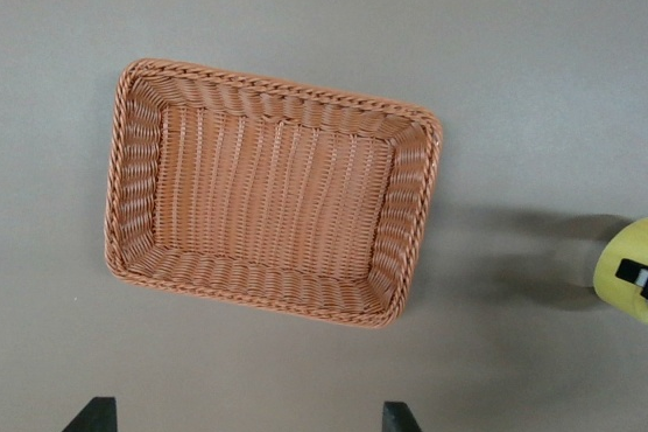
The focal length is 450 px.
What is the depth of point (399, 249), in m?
0.508
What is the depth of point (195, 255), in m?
0.561
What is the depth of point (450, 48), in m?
0.503
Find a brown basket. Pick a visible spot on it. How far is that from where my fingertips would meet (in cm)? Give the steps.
Where the fingertips would meet: pixel (250, 425), depth ≈ 16.4 cm
Brown basket: pixel (134, 179), depth ≈ 51.5 cm
Ahead = object depth - fingertip depth = 51.5 - 16.4 = 35.1 cm
Right of the fingertips ≈ -15.4 cm
Down from the fingertips ≈ -14.8 cm
Total distance = sqrt(ahead^2 + right^2 + down^2) = sqrt(35.1^2 + (-15.4)^2 + (-14.8)^2) = 41.1 cm
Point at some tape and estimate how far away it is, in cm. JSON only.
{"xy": [625, 271], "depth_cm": 47.5}
